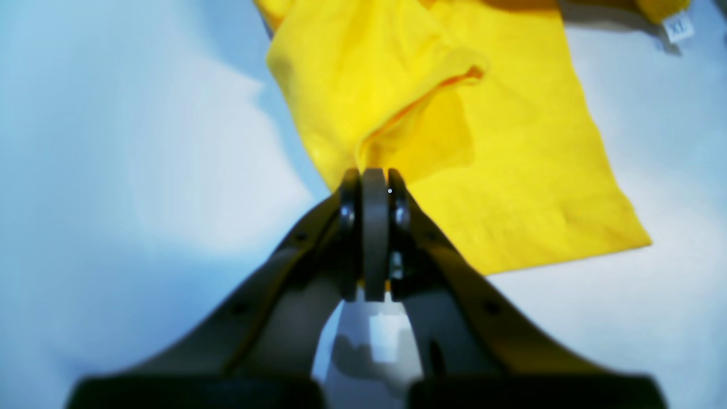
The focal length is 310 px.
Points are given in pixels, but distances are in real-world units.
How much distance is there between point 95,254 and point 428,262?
19.4 cm

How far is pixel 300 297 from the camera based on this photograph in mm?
76

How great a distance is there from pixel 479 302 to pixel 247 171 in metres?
0.14

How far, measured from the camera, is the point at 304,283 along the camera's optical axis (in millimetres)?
77

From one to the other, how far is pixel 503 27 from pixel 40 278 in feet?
1.01

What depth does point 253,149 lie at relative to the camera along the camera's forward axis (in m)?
0.17

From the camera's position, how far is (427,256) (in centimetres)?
7.9

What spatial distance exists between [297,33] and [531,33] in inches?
5.20

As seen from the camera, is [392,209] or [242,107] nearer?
[392,209]

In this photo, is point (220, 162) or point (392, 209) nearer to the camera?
point (392, 209)

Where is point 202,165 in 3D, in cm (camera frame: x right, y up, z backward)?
(-9.0, 2.3, -16.6)

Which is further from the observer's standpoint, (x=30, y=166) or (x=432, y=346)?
(x=30, y=166)

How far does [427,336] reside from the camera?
0.08 metres

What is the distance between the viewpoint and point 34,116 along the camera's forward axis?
0.19 meters

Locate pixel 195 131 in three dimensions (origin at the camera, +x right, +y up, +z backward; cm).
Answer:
(-9.6, 4.2, -16.9)

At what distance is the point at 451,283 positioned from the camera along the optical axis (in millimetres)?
69

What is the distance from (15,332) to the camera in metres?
0.18
